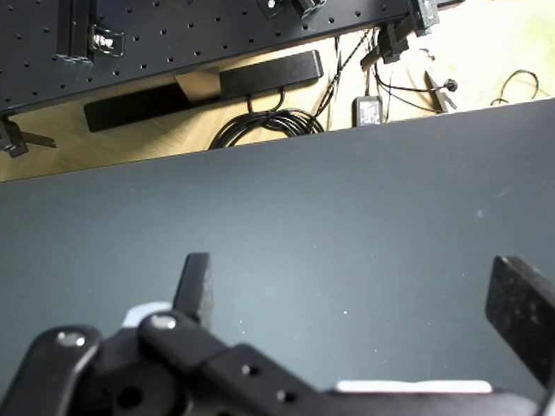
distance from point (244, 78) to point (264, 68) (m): 0.06
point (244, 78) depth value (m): 1.30
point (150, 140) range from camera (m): 1.33
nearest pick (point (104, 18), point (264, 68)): point (104, 18)
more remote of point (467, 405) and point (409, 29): point (409, 29)
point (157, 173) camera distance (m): 0.57
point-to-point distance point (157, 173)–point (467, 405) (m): 0.52
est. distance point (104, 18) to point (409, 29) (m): 0.34
